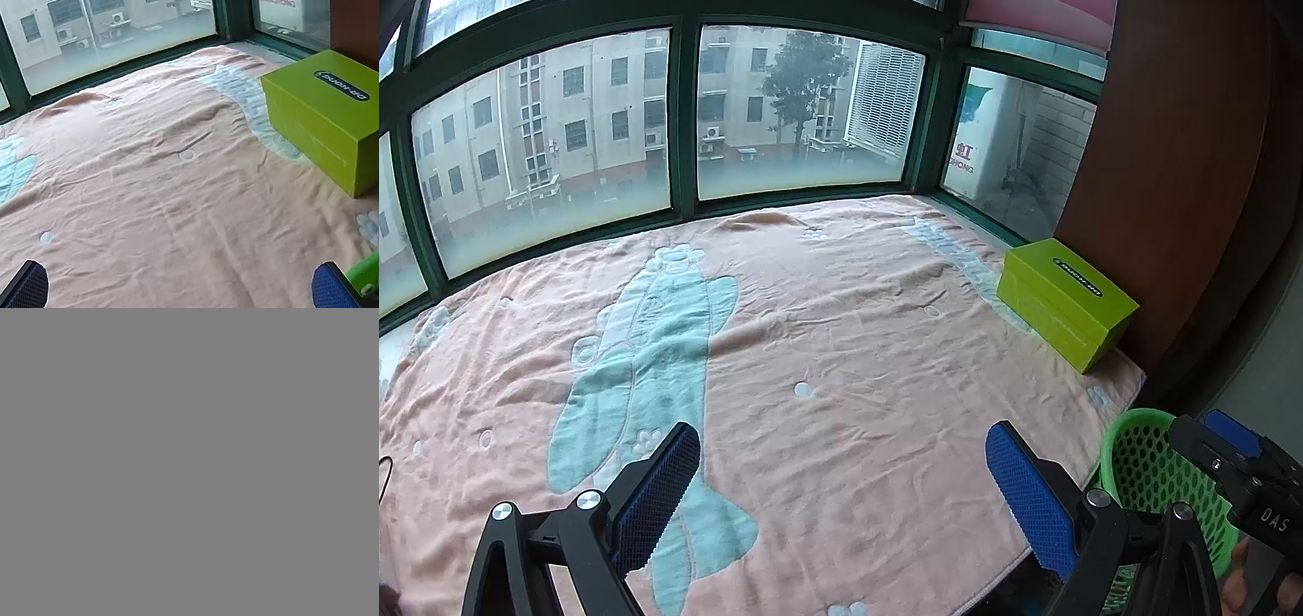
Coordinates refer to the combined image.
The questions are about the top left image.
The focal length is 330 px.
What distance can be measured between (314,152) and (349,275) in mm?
198

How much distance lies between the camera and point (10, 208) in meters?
0.452

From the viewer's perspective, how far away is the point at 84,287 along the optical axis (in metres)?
0.324

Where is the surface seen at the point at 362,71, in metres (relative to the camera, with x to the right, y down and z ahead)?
(0.242, -0.118, 0.413)

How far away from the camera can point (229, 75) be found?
2.315 ft

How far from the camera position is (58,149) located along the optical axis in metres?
0.573

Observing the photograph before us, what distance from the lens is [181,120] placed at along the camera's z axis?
0.566 m

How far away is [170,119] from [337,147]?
0.309 metres

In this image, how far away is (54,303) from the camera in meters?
0.309

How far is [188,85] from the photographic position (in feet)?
2.293

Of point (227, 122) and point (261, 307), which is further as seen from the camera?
point (227, 122)

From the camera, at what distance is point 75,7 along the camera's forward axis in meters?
0.730

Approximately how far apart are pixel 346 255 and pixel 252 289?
104mm

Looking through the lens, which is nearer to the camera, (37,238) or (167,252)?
(167,252)

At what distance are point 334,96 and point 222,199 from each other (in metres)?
0.191

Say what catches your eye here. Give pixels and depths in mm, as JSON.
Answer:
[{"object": "lime-green box", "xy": [344, 120], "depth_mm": 343}]

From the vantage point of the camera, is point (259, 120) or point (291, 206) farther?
point (259, 120)

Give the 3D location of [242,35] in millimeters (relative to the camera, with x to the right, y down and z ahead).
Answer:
(154, -343, 914)
